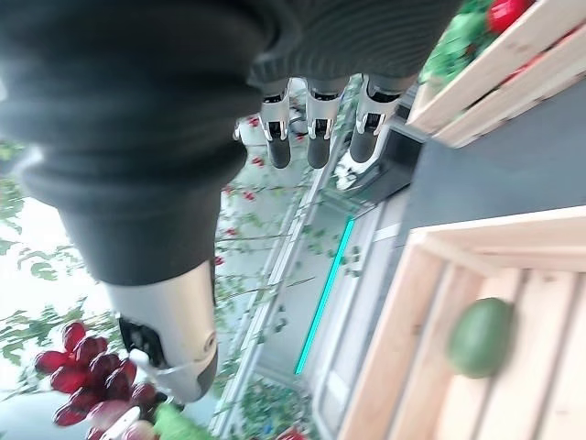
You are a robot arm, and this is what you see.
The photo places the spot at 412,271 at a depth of 18 in.
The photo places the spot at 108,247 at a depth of 3 in.
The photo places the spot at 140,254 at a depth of 3 in.
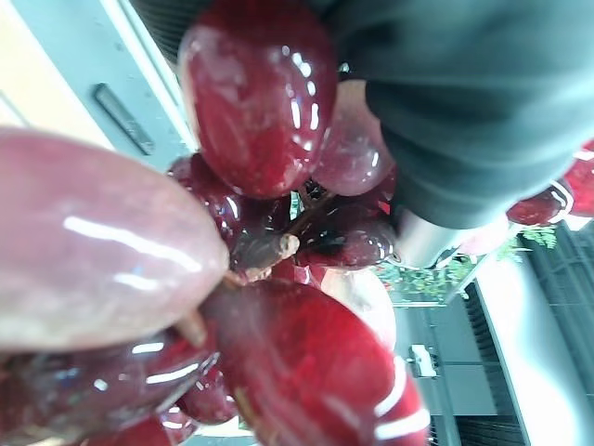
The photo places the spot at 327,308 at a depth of 3 in.
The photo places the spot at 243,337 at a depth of 3 in.
